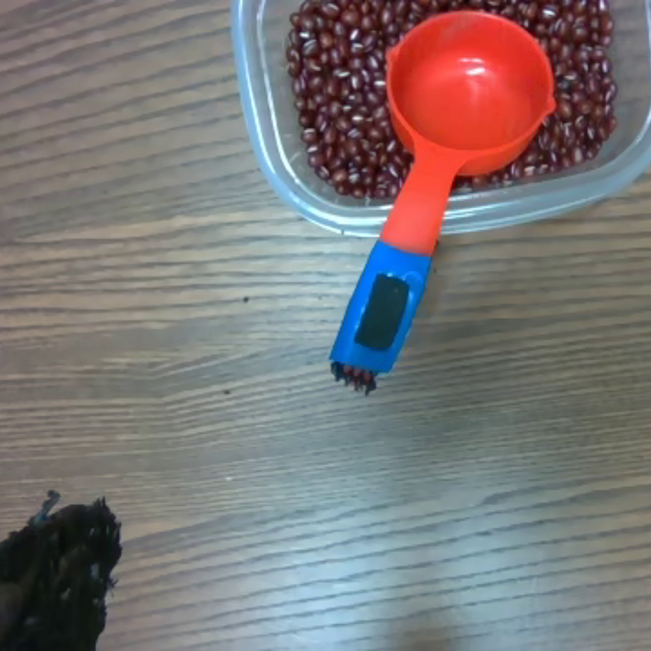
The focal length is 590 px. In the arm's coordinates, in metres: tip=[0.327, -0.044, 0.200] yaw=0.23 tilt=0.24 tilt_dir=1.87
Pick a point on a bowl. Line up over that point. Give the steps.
Bowl: at (648, 51)
Spot straight below the gripper: (417, 316)
Offset right in the picture ≈ 0.083 m
Offset up in the picture ≈ 0.111 m
Picture right, in the arm's axes = (cos(yaw), sin(yaw)) = (cos(0.23), sin(0.23)) = (0.974, 0.228)
Picture up, in the arm's axes = (-sin(yaw), cos(yaw)) = (-0.228, 0.974)
Move = offset right × picture right + offset up × picture up = 0.083 × (0.974, 0.228) + 0.111 × (-0.228, 0.974) = (0.056, 0.127) m
New position = tip + move = (0.327, -0.044) + (0.056, 0.127) = (0.383, 0.083) m
Length of the move = √(0.056² + 0.127²) = 0.139 m
Lined up to begin with (within 0.02 m)? 0.139 ≥ 0.02, so no
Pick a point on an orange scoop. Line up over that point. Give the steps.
Orange scoop: at (471, 73)
Spot straight below the gripper: (417, 316)
Offset right in the picture ≈ 0.022 m
Offset up in the picture ≈ 0.110 m
Picture right, in the arm's axes = (cos(yaw), sin(yaw)) = (cos(0.23), sin(0.23)) = (0.974, 0.228)
Picture up, in the arm's axes = (-sin(yaw), cos(yaw)) = (-0.228, 0.974)
Move = offset right × picture right + offset up × picture up = 0.022 × (0.974, 0.228) + 0.110 × (-0.228, 0.974) = (-0.004, 0.112) m
New position = tip + move = (0.327, -0.044) + (-0.004, 0.112) = (0.323, 0.068) m
Length of the move = √((-0.004)² + 0.112²) = 0.112 m
Lined up to begin with (within 0.02 m)? 0.112 ≥ 0.02, so no
